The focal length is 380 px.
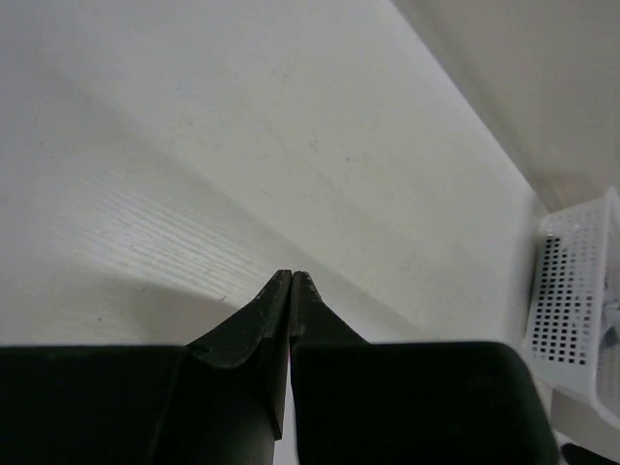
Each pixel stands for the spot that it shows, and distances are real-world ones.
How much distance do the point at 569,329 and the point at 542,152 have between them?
28.1 cm

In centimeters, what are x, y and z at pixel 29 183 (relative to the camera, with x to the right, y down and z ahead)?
(-14.3, -2.8, 19.6)

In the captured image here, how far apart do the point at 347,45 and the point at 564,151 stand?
442 millimetres

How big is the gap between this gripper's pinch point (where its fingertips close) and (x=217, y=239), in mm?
128

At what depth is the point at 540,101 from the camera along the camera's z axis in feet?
1.694

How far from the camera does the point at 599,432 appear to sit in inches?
26.12

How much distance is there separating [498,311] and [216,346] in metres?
0.570

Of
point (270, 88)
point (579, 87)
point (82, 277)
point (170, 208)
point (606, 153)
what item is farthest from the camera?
point (606, 153)

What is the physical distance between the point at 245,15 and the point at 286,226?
0.164 metres

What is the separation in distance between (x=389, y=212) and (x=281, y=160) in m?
0.143

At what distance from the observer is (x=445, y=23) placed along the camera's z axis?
45.0 centimetres

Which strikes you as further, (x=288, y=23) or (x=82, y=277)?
(x=288, y=23)

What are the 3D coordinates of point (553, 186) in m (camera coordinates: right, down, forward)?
(0.451, -0.092, 0.672)

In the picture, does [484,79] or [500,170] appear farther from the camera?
[500,170]

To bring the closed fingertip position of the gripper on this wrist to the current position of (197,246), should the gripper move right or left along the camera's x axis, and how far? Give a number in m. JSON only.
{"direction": "left", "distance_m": 0.066}

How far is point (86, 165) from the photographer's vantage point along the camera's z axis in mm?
213

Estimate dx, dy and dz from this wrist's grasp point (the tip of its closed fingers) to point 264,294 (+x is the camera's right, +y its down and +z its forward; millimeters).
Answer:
(-7, 1, -33)

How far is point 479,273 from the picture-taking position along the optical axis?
1.683 ft

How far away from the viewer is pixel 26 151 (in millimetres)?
195

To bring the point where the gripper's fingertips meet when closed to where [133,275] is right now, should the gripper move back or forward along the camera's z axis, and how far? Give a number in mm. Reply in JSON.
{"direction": "forward", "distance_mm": 78}

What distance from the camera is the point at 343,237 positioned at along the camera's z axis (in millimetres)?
345

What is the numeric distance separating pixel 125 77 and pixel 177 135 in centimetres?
4.4

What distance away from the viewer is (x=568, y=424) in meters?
0.695

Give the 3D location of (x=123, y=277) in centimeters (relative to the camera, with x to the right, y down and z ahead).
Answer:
(-10.7, 2.4, 22.4)

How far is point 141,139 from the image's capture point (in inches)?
9.18

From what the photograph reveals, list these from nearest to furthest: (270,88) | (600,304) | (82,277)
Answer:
(82,277)
(270,88)
(600,304)

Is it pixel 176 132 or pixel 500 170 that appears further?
pixel 500 170
